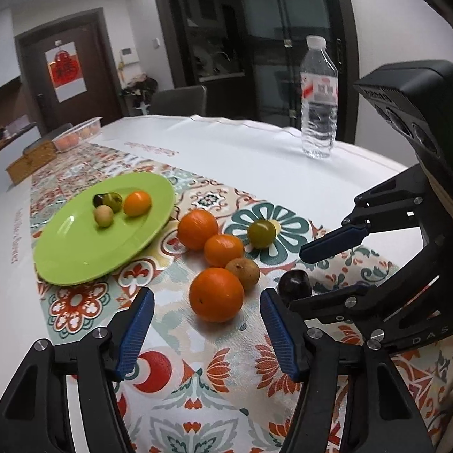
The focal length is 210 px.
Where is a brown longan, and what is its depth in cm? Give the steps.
Location: (243, 274)
Endpoints: (233, 259), (256, 283)
Span in pixels = sqrt((256 - 233)^2 + (283 - 259)^2) = 33 px
Real span: about 2.7 cm
Depth = focal length * real span / span in pixels = 210 * 2.7 / 33 = 17.2 cm
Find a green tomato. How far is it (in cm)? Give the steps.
Location: (261, 233)
Endpoints: (249, 241), (274, 226)
Span in pixels = sqrt((274 - 249)^2 + (241 - 226)^2) = 29 px
Real span: about 2.8 cm
Depth = focal length * real span / span in pixels = 210 * 2.8 / 29 = 20.3 cm
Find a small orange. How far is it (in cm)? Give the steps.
Location: (137, 203)
Endpoints: (137, 190), (137, 217)
Span in pixels = 217 - 190 = 27 px
Real span: about 3.4 cm
Depth = focal length * real span / span in pixels = 210 * 3.4 / 27 = 26.4 cm
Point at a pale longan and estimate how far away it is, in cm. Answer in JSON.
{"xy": [104, 215], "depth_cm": 25.3}
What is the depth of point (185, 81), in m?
1.608
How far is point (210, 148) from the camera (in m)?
0.413
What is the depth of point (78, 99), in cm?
163.4
